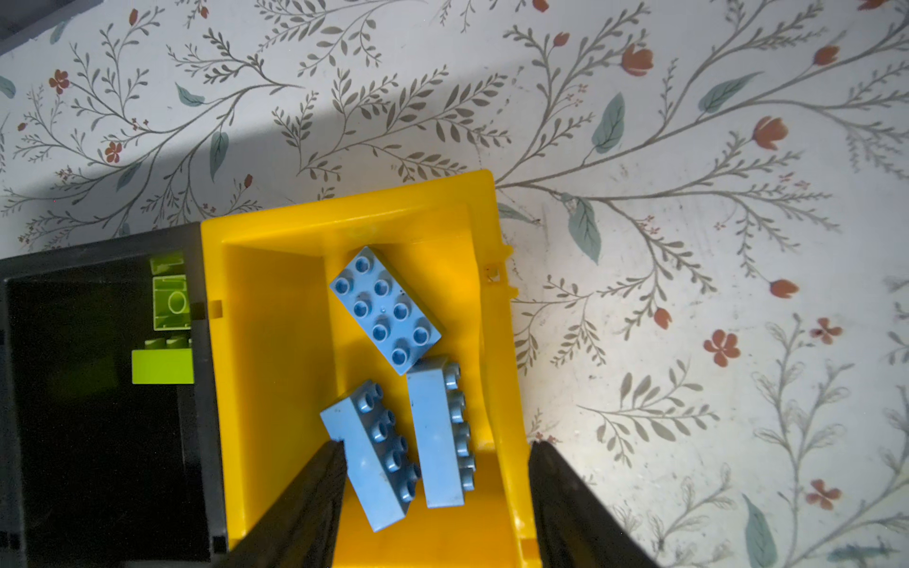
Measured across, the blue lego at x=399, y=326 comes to 1.3 in.
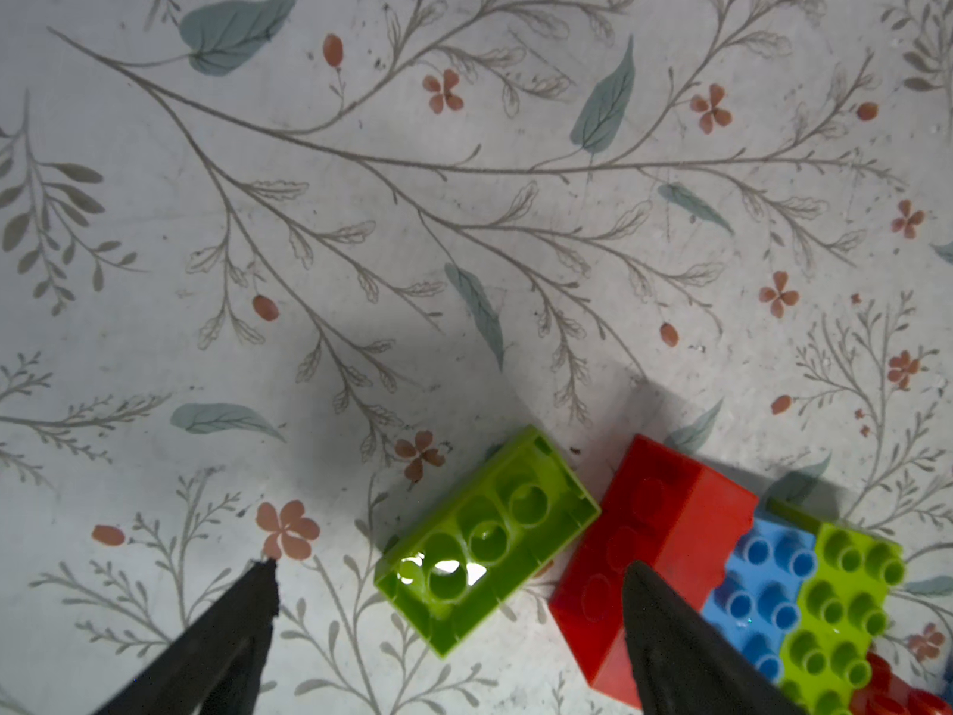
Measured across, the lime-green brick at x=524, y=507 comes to 1.3 in.
